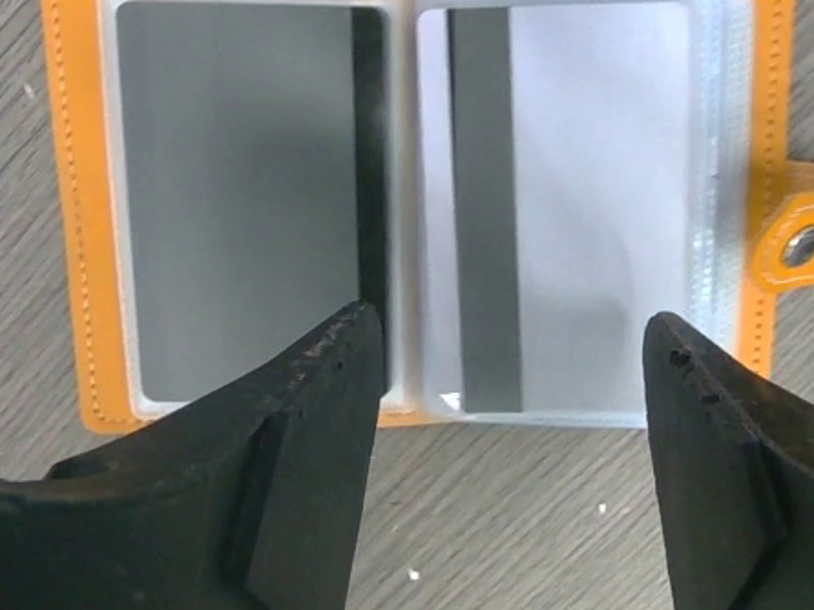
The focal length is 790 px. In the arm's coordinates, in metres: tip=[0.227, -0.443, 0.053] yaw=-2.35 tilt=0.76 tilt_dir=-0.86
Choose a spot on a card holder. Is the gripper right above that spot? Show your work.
Card holder: pixel (250, 125)
Spot straight below the gripper: (502, 302)
Error right in the image: about -0.053 m
Error up in the image: about 0.038 m
Image right, in the arm's axes = (cos(yaw), sin(yaw)) = (cos(-2.35), sin(-2.35)) = (-0.703, -0.711)
Image up, in the arm's axes = (-sin(yaw), cos(yaw)) = (0.711, -0.703)
Move = error right * image right + error up * image up = -0.053 * (-0.703, -0.711) + 0.038 * (0.711, -0.703) = (0.064, 0.011) m
Target = tip + move = (0.227, -0.443) + (0.064, 0.011) = (0.291, -0.432) m
Distance to move = sqrt(0.064^2 + 0.011^2) = 0.065 m
Lined up (within 0.02 m)? 0.065 >= 0.02, so no
